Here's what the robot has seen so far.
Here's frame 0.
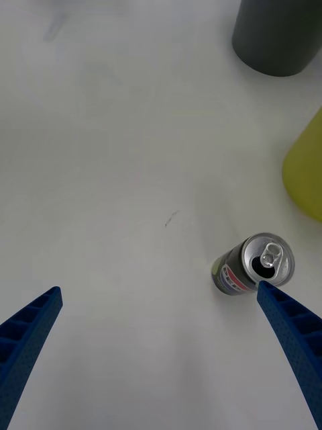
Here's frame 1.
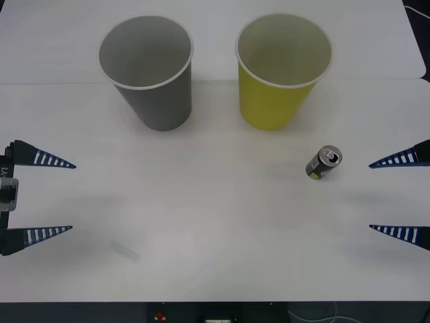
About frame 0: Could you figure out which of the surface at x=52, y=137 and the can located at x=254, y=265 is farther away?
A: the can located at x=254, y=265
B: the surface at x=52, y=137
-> B
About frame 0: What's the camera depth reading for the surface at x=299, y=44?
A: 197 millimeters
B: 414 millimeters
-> B
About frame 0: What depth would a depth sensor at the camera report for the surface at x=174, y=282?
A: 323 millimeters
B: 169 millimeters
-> A
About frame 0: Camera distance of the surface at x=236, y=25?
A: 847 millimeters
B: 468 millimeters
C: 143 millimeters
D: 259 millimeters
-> B
